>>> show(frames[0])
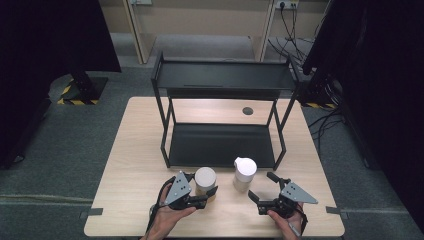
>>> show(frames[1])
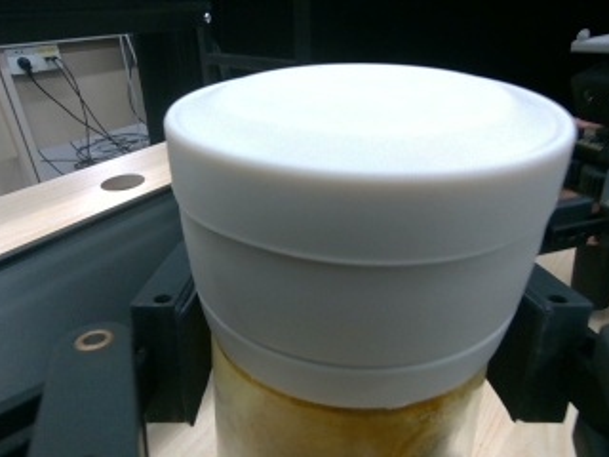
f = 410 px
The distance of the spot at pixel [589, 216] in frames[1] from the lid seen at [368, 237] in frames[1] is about 251mm.
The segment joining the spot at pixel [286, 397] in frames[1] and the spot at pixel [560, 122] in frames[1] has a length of 60mm.
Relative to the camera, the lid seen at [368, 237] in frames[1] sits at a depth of 50mm.
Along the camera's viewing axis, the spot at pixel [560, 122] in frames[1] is 60mm out.
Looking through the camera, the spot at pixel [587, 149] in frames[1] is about 262mm away.
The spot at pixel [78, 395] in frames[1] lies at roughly 56mm from the camera.
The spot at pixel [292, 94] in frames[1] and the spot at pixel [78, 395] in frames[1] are 58mm apart.
